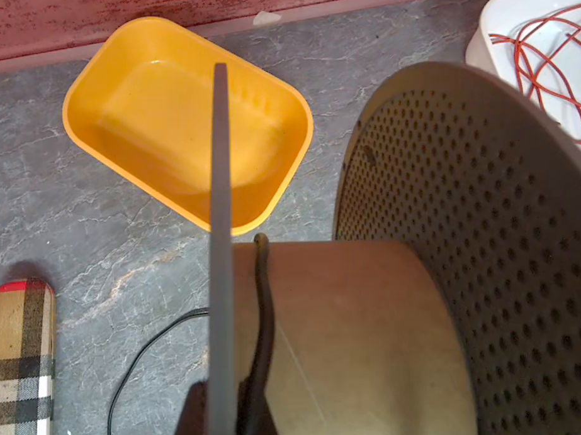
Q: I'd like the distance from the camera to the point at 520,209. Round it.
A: Relative to the camera, the point at 520,209 sits at a depth of 0.10 meters.
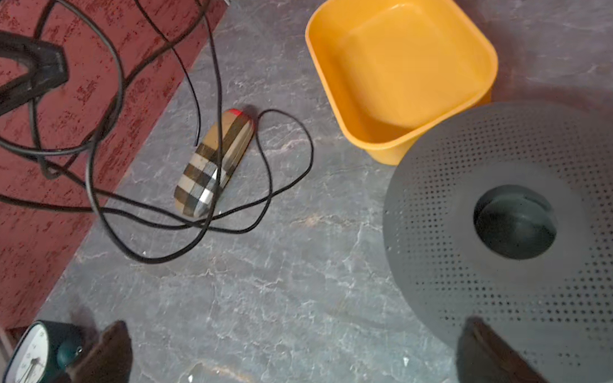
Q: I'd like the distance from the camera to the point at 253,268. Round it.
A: Relative to the camera, the point at 253,268 sits at a depth of 0.47 meters.
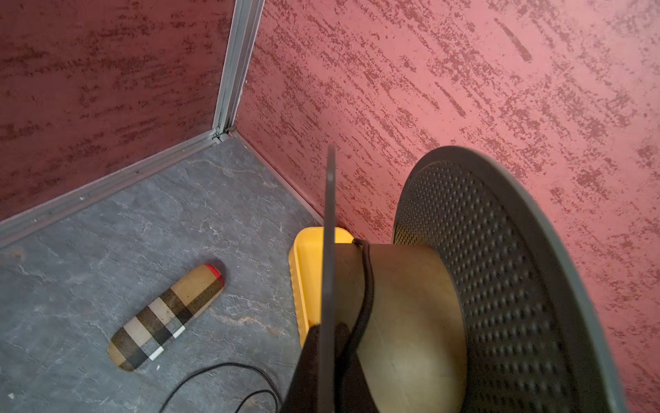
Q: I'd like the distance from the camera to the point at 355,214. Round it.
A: Relative to the camera, the point at 355,214 sits at a depth of 0.57 meters.
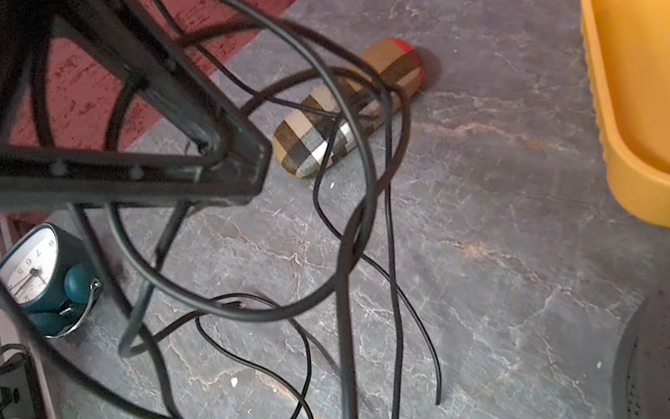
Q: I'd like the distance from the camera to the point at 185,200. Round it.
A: Relative to the camera, the point at 185,200 sits at a depth of 0.11 meters.
